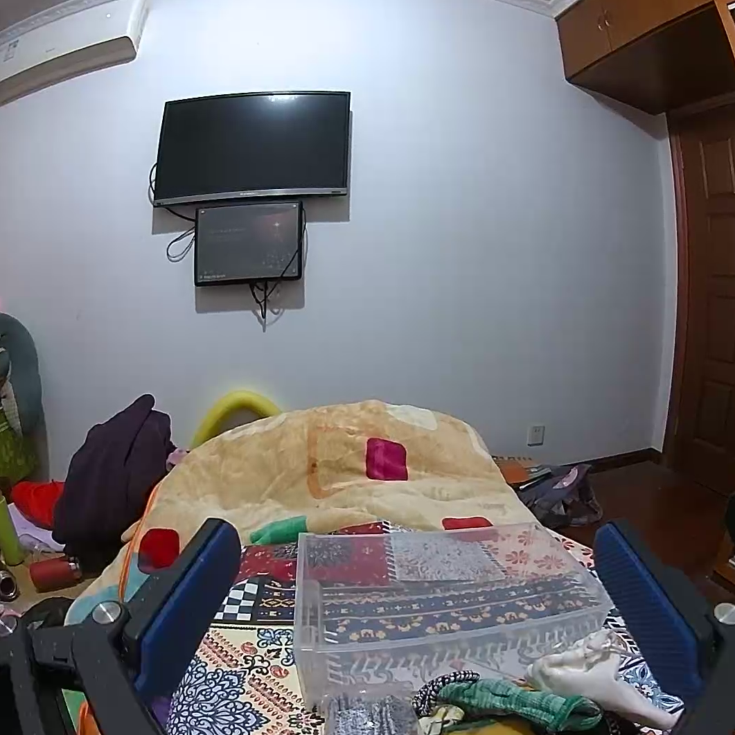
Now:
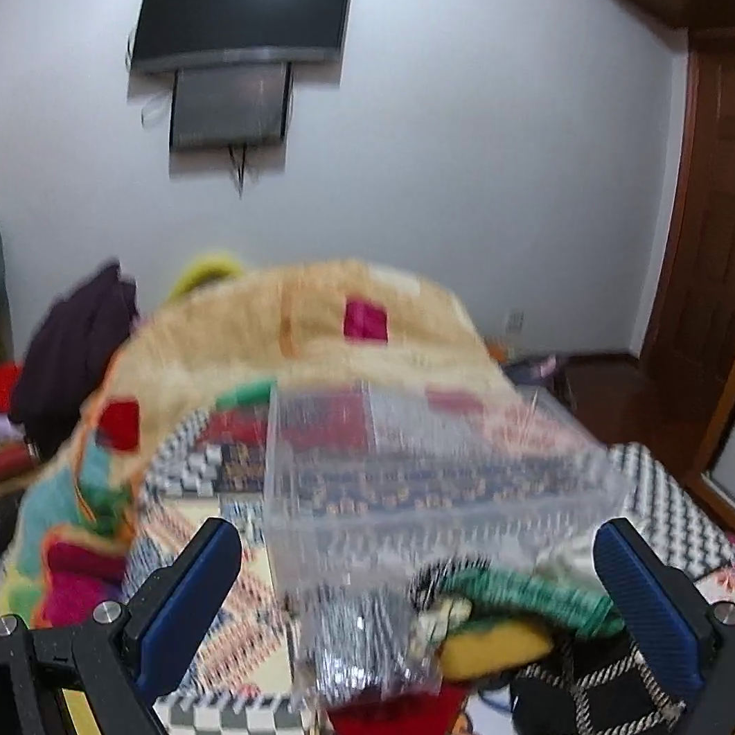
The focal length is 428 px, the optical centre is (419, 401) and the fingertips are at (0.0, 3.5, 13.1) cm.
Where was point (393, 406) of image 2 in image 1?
[412, 542]
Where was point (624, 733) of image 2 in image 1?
out of view
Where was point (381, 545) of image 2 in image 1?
[396, 664]
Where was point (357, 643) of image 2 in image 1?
out of view
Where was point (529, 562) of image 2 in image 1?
[521, 672]
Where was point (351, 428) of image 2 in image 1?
[373, 564]
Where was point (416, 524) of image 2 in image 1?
[427, 645]
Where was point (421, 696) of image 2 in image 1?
out of view
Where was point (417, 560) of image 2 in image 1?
[426, 675]
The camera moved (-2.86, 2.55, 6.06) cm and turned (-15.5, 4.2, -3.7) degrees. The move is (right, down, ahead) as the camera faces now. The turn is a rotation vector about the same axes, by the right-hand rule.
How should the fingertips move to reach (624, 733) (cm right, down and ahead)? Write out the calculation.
Same point in image 1: out of view, so can't triangulate
Depth ≈ 15.5 cm
Right of the camera ≈ 10.9 cm
Down from the camera ≈ 17.7 cm
From the fingertips = (right, down, depth) − fingertips = (10.9, 17.7, 15.5) − (0.0, 3.5, 13.1) = (10.9, 14.2, 2.4) cm
Would the fingertips close on that exact spot? no
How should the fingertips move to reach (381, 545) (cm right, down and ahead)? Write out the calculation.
Same point in image 1: (396, 664)
Lens distortion: too large to triangulate
Depth ≈ 23.6 cm
Right of the camera ≈ -2.2 cm
Down from the camera ≈ 8.3 cm
From the fingertips = (right, down, depth) − fingertips = (-2.2, 8.3, 23.6) − (0.0, 3.5, 13.1) = (-2.2, 4.8, 10.5) cm
Would the fingertips close on that exact spot? no
